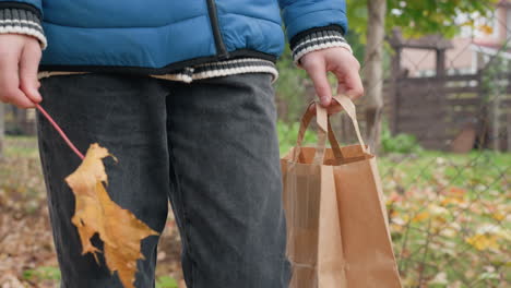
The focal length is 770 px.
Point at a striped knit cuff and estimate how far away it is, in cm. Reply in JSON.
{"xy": [318, 43], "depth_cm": 105.1}
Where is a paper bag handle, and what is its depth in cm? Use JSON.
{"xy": [327, 130], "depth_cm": 109.2}
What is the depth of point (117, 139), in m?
0.96
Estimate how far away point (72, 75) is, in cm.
94.5
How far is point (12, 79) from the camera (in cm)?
85.3
